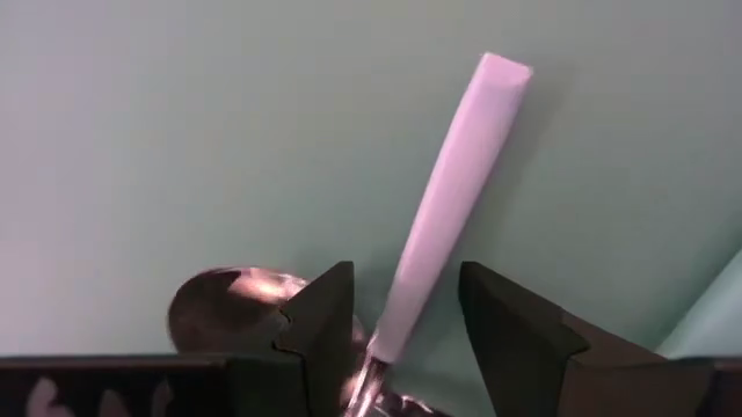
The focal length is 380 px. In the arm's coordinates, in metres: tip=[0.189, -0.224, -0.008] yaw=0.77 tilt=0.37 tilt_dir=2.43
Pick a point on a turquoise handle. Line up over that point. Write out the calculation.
Turquoise handle: at (714, 323)
Going straight down, the gripper lands at: (408, 277)
Error right in the picture: about 0.086 m
Error up in the picture: about -0.013 m
Picture right, in the arm's axes = (cos(yaw), sin(yaw)) = (cos(0.77), sin(0.77)) = (0.718, 0.696)
Picture up, in the arm's axes = (-sin(yaw), cos(yaw)) = (-0.696, 0.718)
Move = error right * picture right + error up * picture up = 0.086 * (0.718, 0.696) + (-0.013) * (-0.696, 0.718) = (0.071, 0.051) m
New position = tip + move = (0.189, -0.224) + (0.071, 0.051) = (0.260, -0.173) m
Length of the move = sqrt(0.071^2 + 0.051^2) = 0.087 m
Lined up before the move (within 0.02 m)? 0.087 >= 0.02, so no
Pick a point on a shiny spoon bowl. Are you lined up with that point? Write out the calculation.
Shiny spoon bowl: at (226, 304)
Going straight down, the gripper lands at: (408, 277)
Error right in the picture: about -0.058 m
Error up in the picture: about -0.009 m
Picture right, in the arm's axes = (cos(yaw), sin(yaw)) = (cos(0.77), sin(0.77)) = (0.718, 0.696)
Picture up, in the arm's axes = (-sin(yaw), cos(yaw)) = (-0.696, 0.718)
Move = error right * picture right + error up * picture up = -0.058 * (0.718, 0.696) + (-0.009) * (-0.696, 0.718) = (-0.035, -0.047) m
New position = tip + move = (0.189, -0.224) + (-0.035, -0.047) = (0.154, -0.271) m
Length of the move = sqrt((-0.035)^2 + (-0.047)^2) = 0.059 m
Lined up (within 0.02 m)? 0.059 >= 0.02, so no
